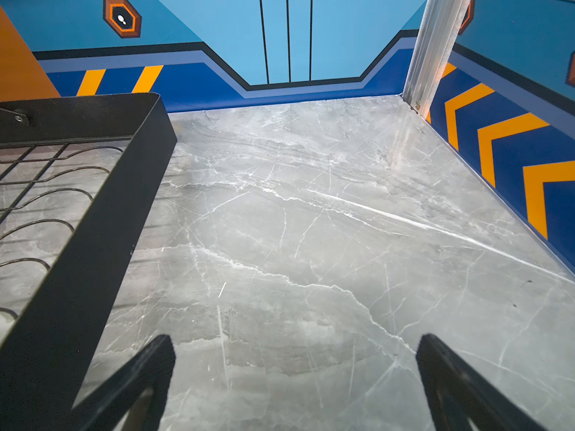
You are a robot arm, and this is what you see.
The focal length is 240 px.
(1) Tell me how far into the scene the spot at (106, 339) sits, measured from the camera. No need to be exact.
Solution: It's roughly 18cm from the lens.
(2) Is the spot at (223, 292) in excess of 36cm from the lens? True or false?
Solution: False
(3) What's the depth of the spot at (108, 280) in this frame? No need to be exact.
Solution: 17cm.
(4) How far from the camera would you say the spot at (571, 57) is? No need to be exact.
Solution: 22cm.
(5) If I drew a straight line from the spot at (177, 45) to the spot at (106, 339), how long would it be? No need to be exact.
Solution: The distance is about 37cm.
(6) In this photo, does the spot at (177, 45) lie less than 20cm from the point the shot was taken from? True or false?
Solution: False
